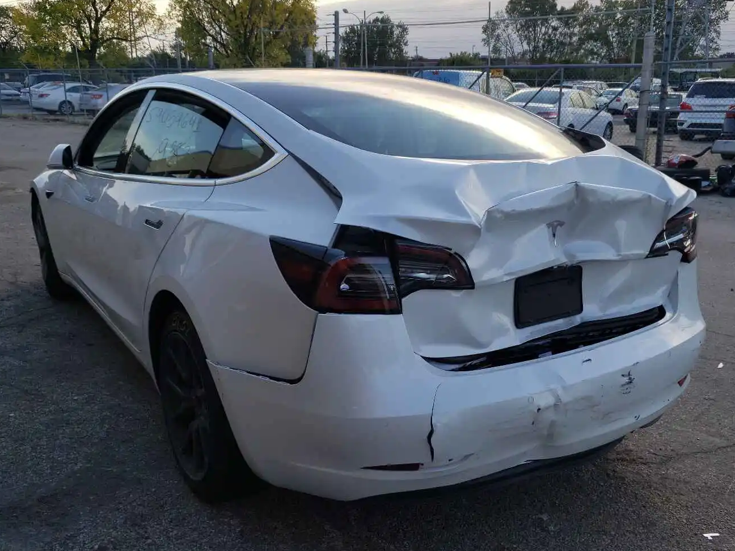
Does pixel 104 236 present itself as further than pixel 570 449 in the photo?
Yes

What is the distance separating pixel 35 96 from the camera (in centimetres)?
3145

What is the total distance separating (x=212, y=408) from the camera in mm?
2594

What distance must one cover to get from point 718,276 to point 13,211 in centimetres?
790

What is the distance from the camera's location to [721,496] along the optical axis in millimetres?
2919

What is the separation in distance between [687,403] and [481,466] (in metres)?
1.93

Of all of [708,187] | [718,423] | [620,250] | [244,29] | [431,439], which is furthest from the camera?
[244,29]

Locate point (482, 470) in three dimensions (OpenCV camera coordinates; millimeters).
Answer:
(353, 596, 2277)

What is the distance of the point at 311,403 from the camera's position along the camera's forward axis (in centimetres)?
219

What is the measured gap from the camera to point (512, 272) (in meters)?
2.27

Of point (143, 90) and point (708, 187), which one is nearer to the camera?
point (143, 90)

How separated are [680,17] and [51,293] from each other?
47.4 metres

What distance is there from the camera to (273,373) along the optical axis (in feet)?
7.49

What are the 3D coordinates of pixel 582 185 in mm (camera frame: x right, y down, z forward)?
(683, -285, 2384)

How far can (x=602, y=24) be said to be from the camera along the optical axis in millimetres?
41914

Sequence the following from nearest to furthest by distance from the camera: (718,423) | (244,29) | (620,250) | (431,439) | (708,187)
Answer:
(431,439) < (620,250) < (718,423) < (708,187) < (244,29)

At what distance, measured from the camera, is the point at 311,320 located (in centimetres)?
216

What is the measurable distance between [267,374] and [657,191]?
1.49 metres

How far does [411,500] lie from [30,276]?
482cm

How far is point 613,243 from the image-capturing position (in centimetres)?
252

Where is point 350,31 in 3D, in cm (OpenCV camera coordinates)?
(-112, -1574, 4845)

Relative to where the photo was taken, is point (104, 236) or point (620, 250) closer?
point (620, 250)

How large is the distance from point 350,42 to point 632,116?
1216 inches
